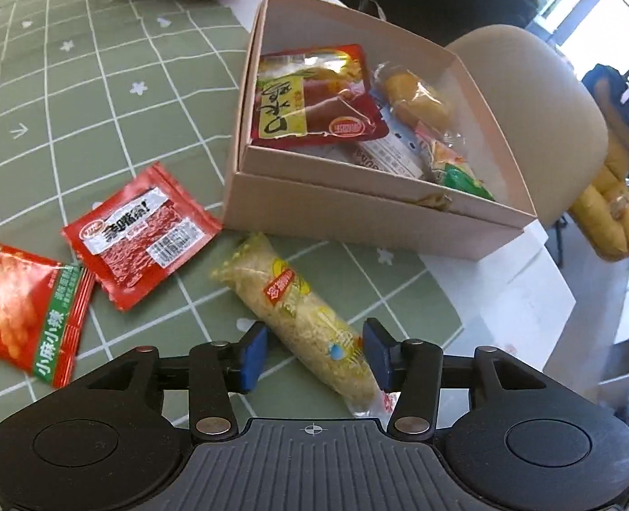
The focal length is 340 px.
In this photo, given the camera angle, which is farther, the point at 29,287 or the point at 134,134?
the point at 134,134

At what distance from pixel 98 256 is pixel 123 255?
1.4cm

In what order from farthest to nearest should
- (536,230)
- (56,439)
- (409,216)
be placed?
1. (536,230)
2. (409,216)
3. (56,439)

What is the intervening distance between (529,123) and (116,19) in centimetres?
66.2

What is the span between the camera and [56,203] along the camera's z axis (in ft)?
0.51

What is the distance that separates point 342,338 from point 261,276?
0.05 metres

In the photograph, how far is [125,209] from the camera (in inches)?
6.54

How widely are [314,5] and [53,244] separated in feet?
0.88

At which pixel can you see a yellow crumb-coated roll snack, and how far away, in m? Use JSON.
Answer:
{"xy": [307, 319], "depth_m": 0.151}

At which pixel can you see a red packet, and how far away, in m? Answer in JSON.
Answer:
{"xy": [145, 238], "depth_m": 0.164}

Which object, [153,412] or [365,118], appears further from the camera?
[365,118]

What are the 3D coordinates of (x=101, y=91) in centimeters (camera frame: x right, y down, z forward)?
(-16.2, -12.4, 19.6)

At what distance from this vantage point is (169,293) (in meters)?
0.16

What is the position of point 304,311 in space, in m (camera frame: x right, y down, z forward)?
(-0.004, 0.026, 0.153)

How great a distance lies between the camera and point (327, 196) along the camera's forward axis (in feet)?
0.55

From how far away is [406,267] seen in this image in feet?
0.73

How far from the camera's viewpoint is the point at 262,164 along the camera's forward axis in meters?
0.14

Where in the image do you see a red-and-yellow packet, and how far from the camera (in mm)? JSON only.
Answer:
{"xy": [316, 94], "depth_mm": 217}

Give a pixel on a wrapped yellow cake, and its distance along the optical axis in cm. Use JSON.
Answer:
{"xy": [415, 94], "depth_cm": 24.6}

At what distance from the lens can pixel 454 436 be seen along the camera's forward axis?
56 millimetres

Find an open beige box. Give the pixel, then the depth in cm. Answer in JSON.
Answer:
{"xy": [356, 215], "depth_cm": 18.4}

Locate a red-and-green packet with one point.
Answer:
(10,301)

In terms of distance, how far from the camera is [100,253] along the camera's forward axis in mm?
150
